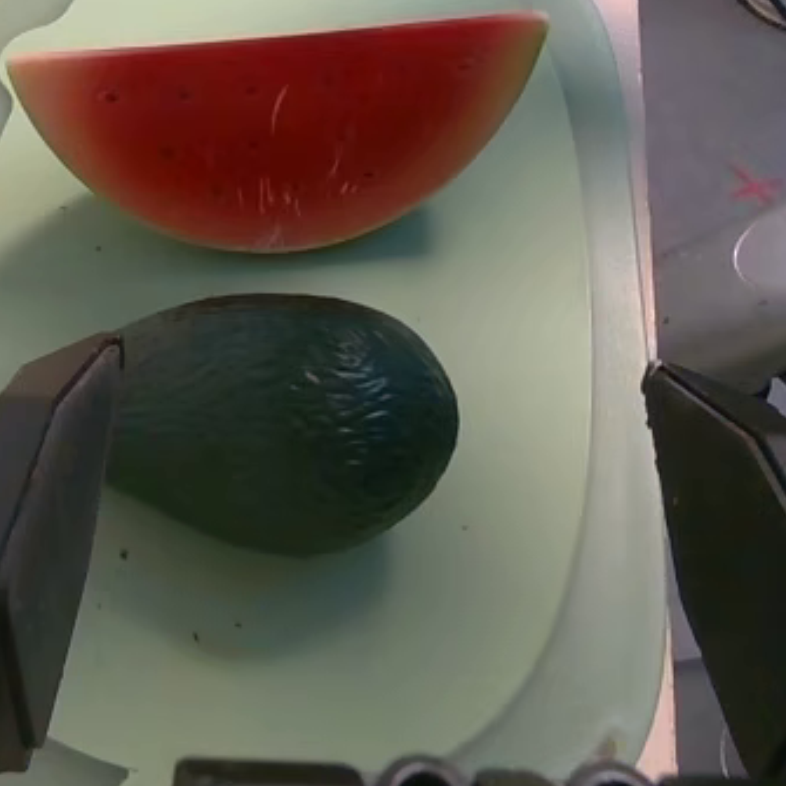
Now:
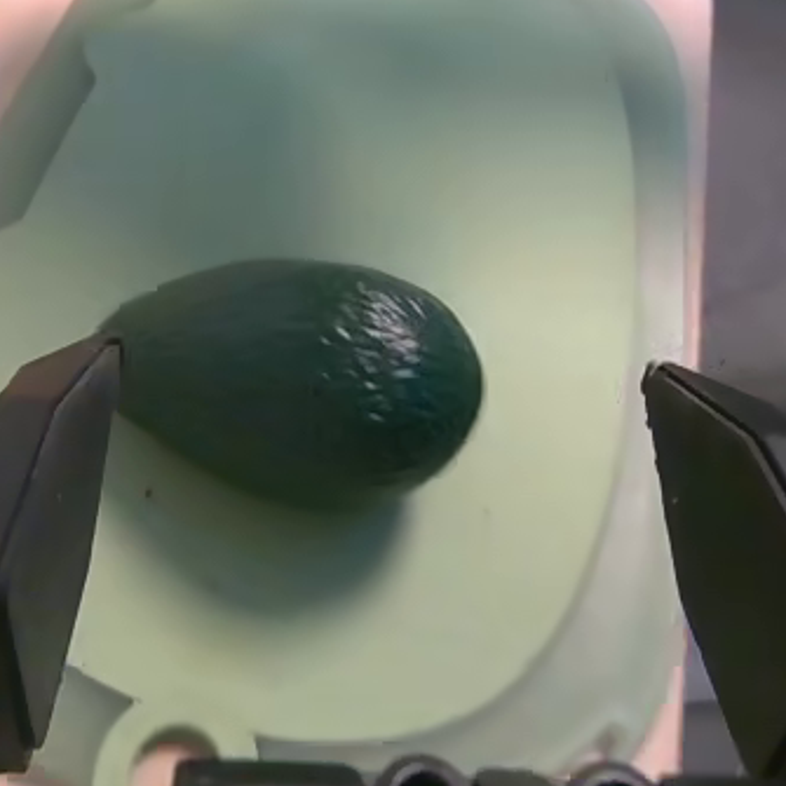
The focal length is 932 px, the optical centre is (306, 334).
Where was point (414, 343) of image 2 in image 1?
[385, 381]
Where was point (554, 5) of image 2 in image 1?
out of view
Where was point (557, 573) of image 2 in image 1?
[542, 584]
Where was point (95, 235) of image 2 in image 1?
[31, 273]
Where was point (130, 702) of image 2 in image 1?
[125, 773]
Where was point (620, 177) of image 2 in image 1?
[564, 162]
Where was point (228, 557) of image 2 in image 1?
[209, 606]
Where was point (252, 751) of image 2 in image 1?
out of view
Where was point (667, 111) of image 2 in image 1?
[604, 88]
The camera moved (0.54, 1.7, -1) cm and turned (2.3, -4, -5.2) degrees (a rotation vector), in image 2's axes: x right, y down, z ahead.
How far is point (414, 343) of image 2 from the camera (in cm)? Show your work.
In image 1: (385, 381)
Lens distortion: small
With the camera's turn undone = (385, 381) rotated by (-2.3, 4, 5.2) degrees = (445, 429)
Shift in y = 429 − 343 = 86 px
Pixels from centre = 429 − 334 = 95 px
Depth = (focal length × move down − pixels from centre × move ahead) ÷ shift = (932 × 1.7 − 95 × (-1)) ÷ 86 = (1584.4 − (-95)) ÷ 86 = 1679.4 ÷ 86 = 19.5 cm
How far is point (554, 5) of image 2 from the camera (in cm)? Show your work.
In image 1: out of view, so can't triangulate
Depth ≈ 36.0 cm
